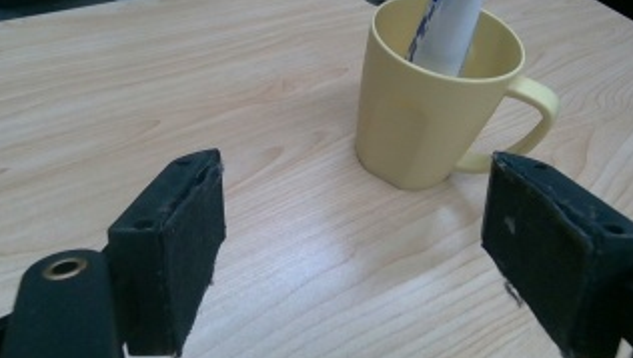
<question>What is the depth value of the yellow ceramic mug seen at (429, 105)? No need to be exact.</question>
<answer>230 millimetres</answer>
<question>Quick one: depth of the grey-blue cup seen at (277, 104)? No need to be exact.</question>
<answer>not visible</answer>
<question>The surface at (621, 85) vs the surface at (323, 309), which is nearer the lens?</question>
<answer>the surface at (323, 309)</answer>
